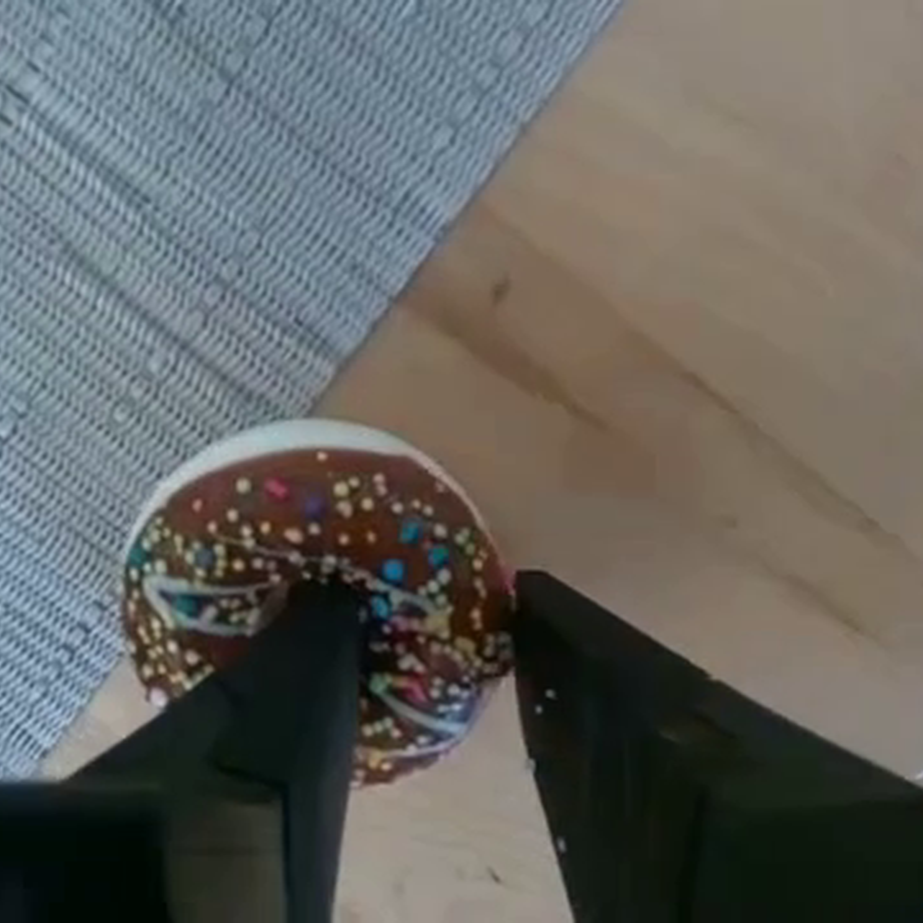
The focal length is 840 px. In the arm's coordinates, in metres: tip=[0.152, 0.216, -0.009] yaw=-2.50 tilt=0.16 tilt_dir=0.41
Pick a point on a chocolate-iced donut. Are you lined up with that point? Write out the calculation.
Chocolate-iced donut: pixel (311, 501)
Spot straight below the gripper: (450, 602)
Gap right in the image ≈ -0.015 m
Gap up in the image ≈ 0.018 m
Image right, in the arm's axes = (cos(yaw), sin(yaw)) = (cos(-2.50), sin(-2.50)) = (-0.801, -0.598)
Image up, in the arm's axes = (-sin(yaw), cos(yaw)) = (0.598, -0.801)
Move = gap right × image right + gap up × image up = -0.015 × (-0.801, -0.598) + 0.018 × (0.598, -0.801) = (0.023, -0.005) m
Goal = tip + move = (0.152, 0.216) + (0.023, -0.005) = (0.175, 0.211) m
Distance to move = √(0.023² + (-0.005)²) = 0.024 m
Lined up (within 0.02 m)? 0.024 ≥ 0.02, so no
